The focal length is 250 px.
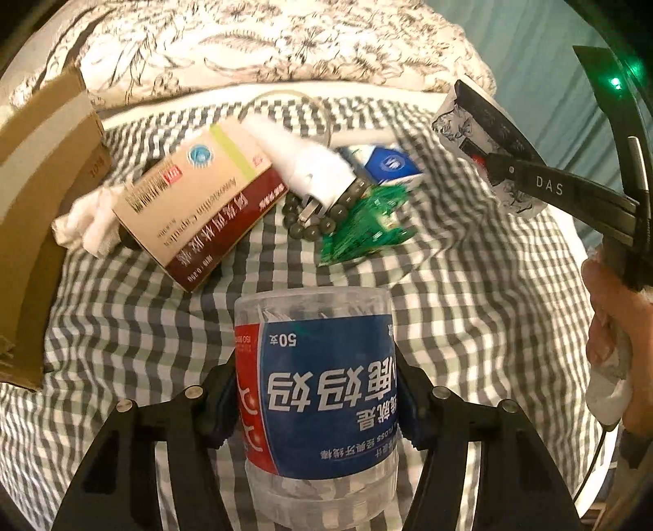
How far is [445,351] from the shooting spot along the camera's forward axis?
0.149 meters

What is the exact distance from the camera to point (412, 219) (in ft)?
0.638

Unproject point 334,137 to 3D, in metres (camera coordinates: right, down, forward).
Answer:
(0.017, -0.139, 0.216)

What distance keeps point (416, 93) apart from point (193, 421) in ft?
1.829

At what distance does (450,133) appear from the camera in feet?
0.536

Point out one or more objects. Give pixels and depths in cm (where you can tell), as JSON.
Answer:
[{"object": "green plastic packet", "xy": [367, 225], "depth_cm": 16.2}, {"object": "white cloth", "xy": [90, 221]}, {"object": "blue tissue packet", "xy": [388, 163], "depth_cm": 20.6}, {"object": "clear floss-pick jar", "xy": [318, 392]}, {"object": "cardboard box", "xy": [37, 196]}, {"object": "medicine box", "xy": [196, 204], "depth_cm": 13.6}]

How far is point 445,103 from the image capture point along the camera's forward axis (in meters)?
0.152

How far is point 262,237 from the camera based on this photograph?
0.594 feet

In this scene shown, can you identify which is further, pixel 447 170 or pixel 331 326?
pixel 447 170

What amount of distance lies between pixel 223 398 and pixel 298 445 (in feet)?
0.098

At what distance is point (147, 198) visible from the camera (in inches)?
4.55

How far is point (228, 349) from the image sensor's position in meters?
0.135

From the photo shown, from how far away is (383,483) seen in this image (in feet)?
0.210

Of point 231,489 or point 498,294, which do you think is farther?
point 498,294

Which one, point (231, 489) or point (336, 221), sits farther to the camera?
point (336, 221)

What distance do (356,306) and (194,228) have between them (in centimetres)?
11.3

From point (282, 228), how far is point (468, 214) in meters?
0.177

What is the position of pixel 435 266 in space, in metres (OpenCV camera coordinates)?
(0.092, -0.011, 0.179)
